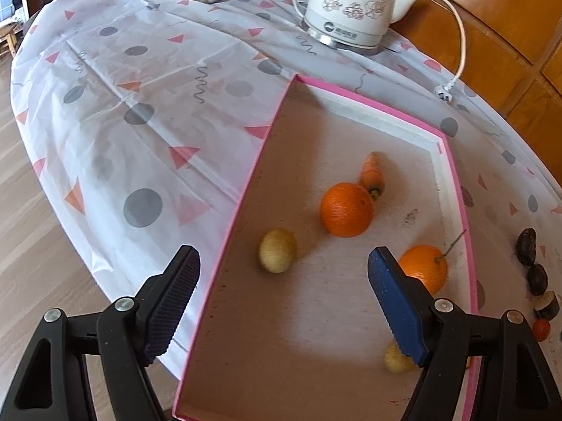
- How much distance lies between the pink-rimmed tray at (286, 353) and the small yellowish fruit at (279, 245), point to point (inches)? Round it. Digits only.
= 3
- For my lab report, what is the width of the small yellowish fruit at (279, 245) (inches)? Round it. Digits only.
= 1
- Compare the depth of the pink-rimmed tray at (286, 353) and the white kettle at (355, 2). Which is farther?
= white kettle
